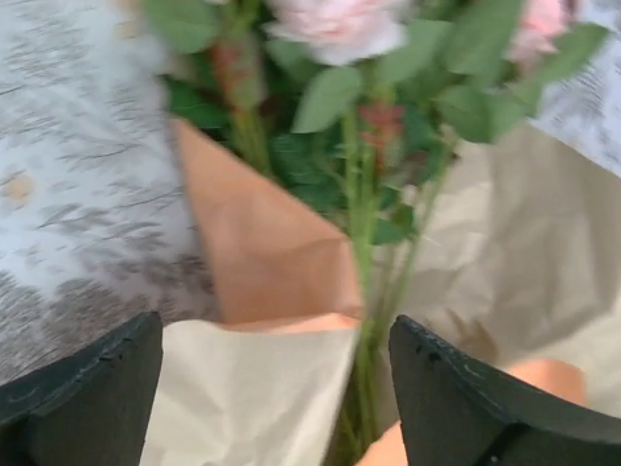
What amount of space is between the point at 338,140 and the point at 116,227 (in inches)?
5.17

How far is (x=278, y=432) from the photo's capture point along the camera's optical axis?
257mm

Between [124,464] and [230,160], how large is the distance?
0.168 meters

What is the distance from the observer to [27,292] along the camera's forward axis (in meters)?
0.255

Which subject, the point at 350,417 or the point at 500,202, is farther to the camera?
the point at 500,202

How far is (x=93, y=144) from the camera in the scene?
26.3 centimetres

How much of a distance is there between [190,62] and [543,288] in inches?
10.68

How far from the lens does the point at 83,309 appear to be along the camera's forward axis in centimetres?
27.2

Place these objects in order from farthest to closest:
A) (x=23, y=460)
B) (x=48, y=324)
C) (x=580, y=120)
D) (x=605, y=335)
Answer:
(x=580, y=120)
(x=605, y=335)
(x=48, y=324)
(x=23, y=460)

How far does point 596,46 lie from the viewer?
35.2cm

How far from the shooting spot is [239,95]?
276 millimetres

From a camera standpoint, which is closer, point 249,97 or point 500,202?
point 249,97

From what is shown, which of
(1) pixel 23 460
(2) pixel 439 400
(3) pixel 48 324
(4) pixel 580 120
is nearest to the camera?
(1) pixel 23 460

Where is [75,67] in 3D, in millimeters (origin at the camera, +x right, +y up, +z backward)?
(-118, 83, -254)

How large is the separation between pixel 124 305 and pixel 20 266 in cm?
5.9

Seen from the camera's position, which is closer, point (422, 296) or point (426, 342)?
point (426, 342)

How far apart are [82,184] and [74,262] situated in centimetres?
4.1

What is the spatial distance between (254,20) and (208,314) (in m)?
0.169

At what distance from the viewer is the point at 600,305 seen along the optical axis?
0.335 meters

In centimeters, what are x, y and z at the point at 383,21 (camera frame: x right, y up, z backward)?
(3.3, 9.6, -24.1)

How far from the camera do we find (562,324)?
0.347 meters

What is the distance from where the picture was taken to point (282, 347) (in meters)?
0.247

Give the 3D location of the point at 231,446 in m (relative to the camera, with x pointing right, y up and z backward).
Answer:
(-0.041, -0.112, -0.261)
